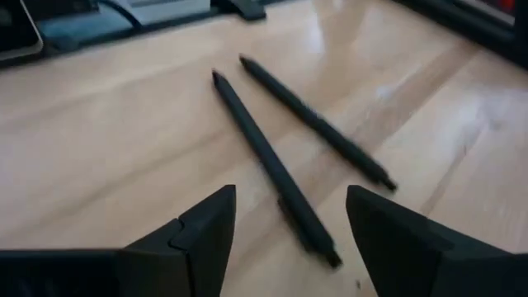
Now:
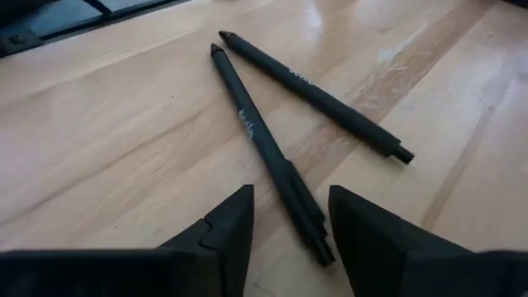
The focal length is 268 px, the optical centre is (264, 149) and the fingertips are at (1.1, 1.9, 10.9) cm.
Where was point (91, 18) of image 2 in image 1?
[123, 30]
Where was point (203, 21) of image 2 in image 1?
[222, 43]
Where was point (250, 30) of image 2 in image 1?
[265, 56]
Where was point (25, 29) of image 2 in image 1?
[65, 34]
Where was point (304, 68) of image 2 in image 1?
[313, 99]
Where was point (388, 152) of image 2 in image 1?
[377, 180]
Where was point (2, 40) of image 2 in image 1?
[46, 45]
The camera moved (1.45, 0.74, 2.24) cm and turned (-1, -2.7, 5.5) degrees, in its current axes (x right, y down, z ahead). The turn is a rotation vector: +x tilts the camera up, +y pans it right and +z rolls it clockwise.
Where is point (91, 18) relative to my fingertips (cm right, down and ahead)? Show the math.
Match in image 1: (123, 30)
Lens distortion: small
With the camera's turn undone = (123, 30) rotated by (1, 2.7, -5.5) degrees = (127, 41)
Disparity in x = 127 - 91 = 36 px
Pixels from centre = 127 - 264 = -137 px
Depth = (focal length * move right - pixels from centre * move ahead) / disparity = (268 * 1.45 - (-137) * 2.24) / 36 = (388.6 - (-306.88)) / 36 = 695.48 / 36 = 19.3 cm
Right of the camera ~ -12.7 cm
Down from the camera ~ -9.6 cm
Offset = (right, down, depth) - fingertips = (-12.7, -9.6, 19.3) - (1.1, 1.9, 10.9) = (-13.8, -11.5, 8.4) cm
Between the fingers? no
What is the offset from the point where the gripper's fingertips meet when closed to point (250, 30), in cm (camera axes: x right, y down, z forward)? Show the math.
Match in image 1: (265, 56)
Lens distortion: small
With the camera's turn undone = (265, 56) rotated by (1, 2.7, -5.5) degrees = (268, 50)
Disparity in y = 50 - 30 = 20 px
Pixels from centre = 50 - 149 = -99 px
Depth = (focal length * move down - pixels from centre * move ahead) / disparity = (268 * 0.74 - (-99) * 2.24) / 20 = (198.32 - (-221.76)) / 20 = 420.08 / 20 = 21.0 cm
Right of the camera = (x - centre x) * depth / focal length = (250 - 264) * 21.0 / 268 = -1.1 cm
Down from the camera = (y - centre y) * depth / focal length = (30 - 149) * 21.0 / 268 = -9.3 cm
Offset = (right, down, depth) - fingertips = (-1.1, -9.3, 21.0) - (1.1, 1.9, 10.9) = (-2.2, -11.2, 10.1) cm
Between the fingers? no
